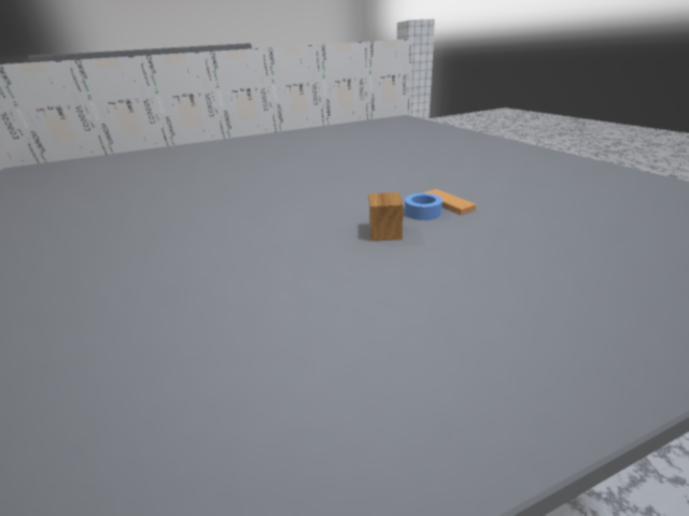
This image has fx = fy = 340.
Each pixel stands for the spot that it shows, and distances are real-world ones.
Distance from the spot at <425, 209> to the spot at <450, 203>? Approx. 4.9 centimetres.
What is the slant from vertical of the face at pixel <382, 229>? Approx. 0°.
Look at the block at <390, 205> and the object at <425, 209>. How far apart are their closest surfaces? Approx. 2.6 centimetres.
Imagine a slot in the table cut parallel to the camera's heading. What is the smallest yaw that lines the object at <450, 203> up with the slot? Approx. 28°.
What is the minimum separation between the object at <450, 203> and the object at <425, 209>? Approx. 0.9 centimetres.
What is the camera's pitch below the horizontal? Approx. 31°.
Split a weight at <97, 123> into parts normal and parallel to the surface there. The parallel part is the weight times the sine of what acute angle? Approx. 90°.
